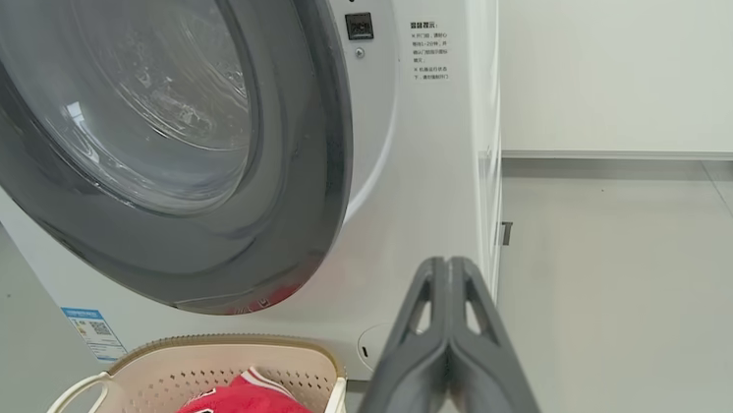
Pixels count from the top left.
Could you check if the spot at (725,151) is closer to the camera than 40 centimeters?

Nope

